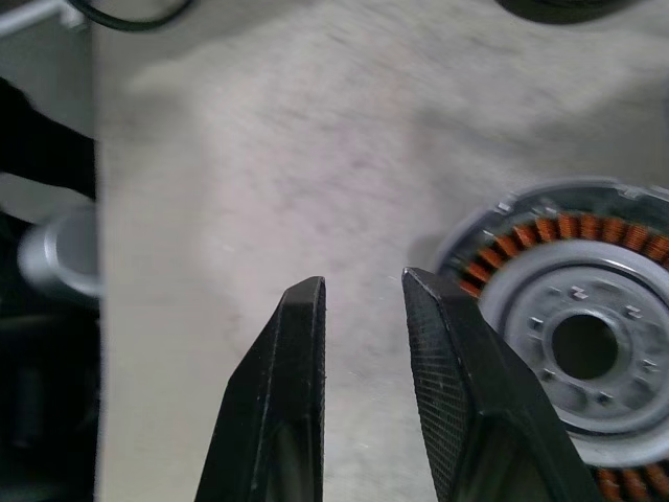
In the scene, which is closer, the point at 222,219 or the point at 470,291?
the point at 470,291

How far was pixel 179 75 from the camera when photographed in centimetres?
19.7

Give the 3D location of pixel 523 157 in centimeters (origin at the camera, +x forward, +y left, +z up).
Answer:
(14.9, -7.1, 3.4)

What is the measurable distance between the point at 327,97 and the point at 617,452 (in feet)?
0.510

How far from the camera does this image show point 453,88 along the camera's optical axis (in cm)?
16.3

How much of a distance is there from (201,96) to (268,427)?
172 mm

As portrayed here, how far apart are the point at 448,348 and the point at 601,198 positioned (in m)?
0.087

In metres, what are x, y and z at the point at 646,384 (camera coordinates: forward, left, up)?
(0.107, -0.084, -0.035)

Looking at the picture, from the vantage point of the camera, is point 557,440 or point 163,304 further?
point 163,304

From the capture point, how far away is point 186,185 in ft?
0.590

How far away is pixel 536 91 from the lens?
0.155 m

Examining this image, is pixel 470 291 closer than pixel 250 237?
Yes

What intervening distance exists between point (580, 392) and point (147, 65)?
22.7 cm

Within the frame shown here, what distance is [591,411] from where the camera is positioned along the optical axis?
0.110m

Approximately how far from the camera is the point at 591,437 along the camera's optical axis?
0.108m

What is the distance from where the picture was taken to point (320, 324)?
2.97 inches

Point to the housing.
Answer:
(564, 336)

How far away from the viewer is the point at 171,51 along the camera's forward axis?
0.663 feet
